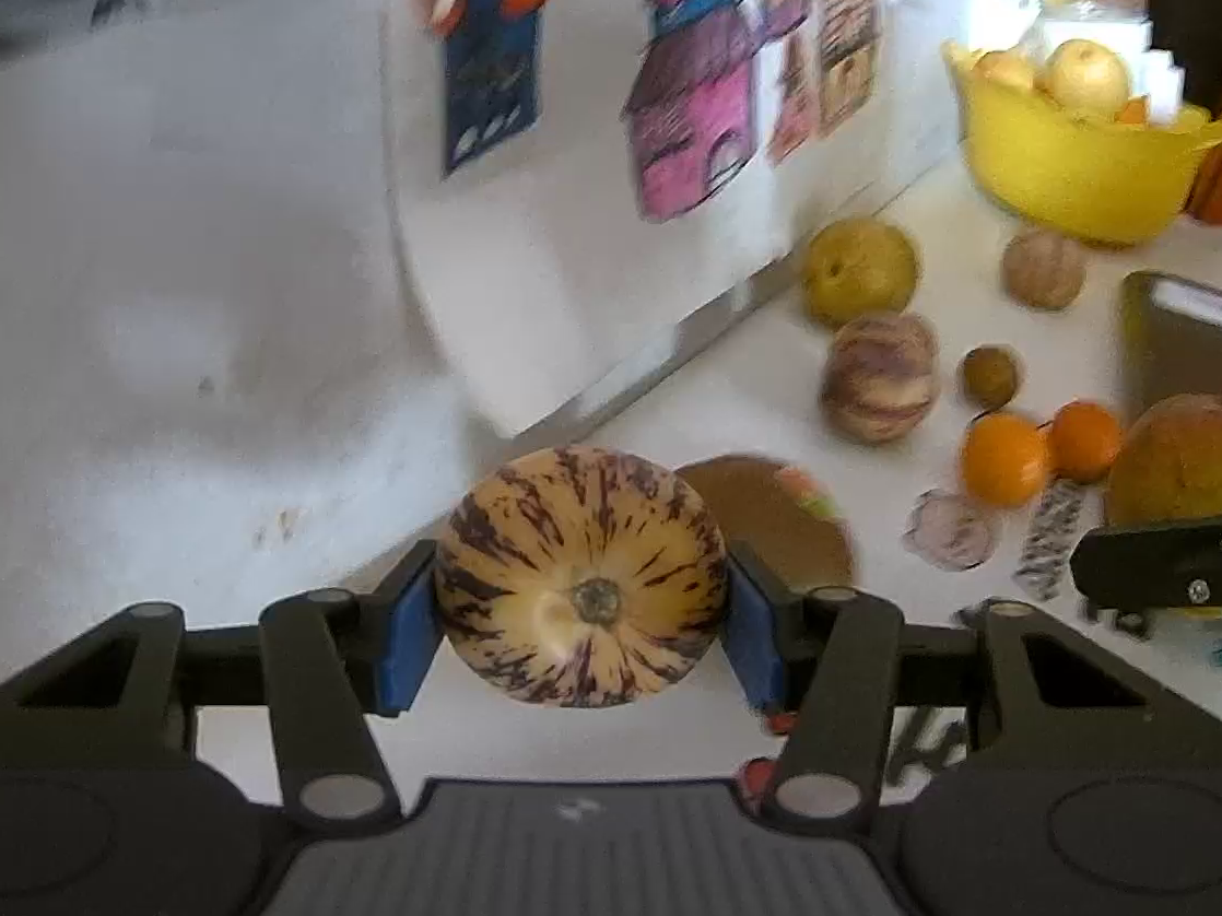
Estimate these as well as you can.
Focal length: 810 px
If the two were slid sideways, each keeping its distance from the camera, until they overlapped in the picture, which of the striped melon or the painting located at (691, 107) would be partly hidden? the painting
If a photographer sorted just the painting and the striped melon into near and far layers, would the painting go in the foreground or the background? the background
